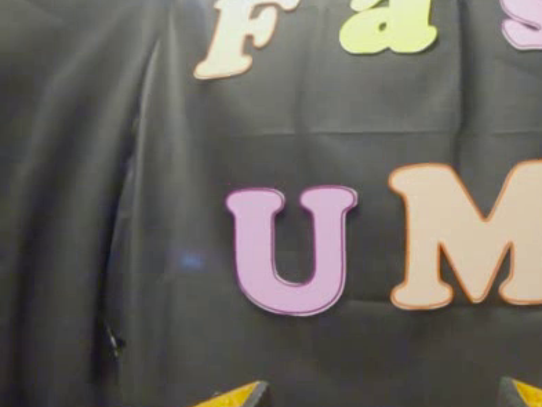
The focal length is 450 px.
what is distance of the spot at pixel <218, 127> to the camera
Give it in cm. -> Approximately 114.4cm.
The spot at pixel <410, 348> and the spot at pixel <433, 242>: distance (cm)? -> It's about 24.9cm.
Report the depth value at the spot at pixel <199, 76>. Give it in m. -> The depth is 1.219m.
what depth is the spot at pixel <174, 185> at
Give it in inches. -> Roughly 45.3in from the viewpoint.
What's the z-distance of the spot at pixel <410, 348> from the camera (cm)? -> The depth is 82.0cm.
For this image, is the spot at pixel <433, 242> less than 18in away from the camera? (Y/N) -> N
